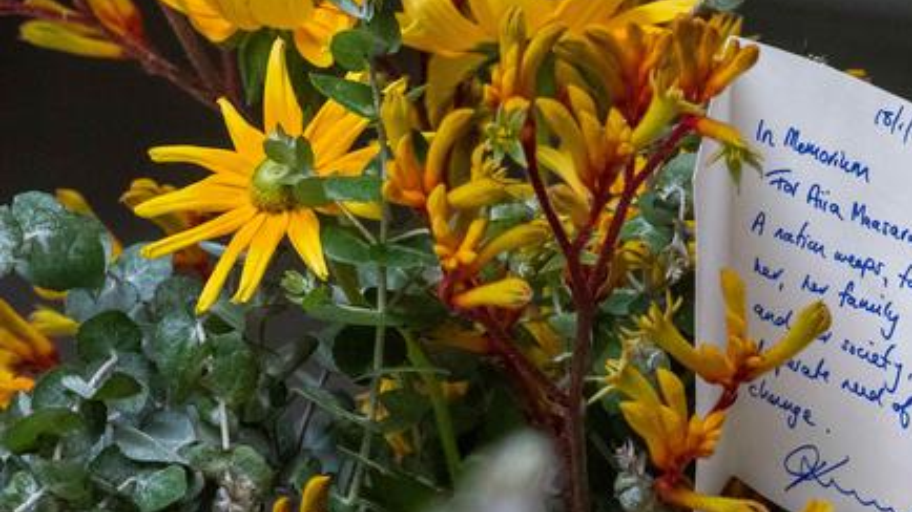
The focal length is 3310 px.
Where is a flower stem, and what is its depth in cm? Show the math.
Pixel: (377, 309)
Edge pixels: (351, 502), (372, 61)
Size in the image = sqrt((372 - 351)^2 + (502 - 61)^2) = 441 px
Actual size: about 12.4 cm
Depth = focal length * actual size / size in the image = 3310 * 12.4 / 441 = 93.1 cm
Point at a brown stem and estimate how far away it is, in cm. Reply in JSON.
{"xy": [581, 456], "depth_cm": 92.3}
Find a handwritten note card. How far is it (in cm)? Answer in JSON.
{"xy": [877, 286], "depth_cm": 95.8}
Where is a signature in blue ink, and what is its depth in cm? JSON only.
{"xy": [828, 479], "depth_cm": 97.9}
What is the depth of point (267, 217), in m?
0.94
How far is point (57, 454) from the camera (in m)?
0.96
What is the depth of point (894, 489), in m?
0.95
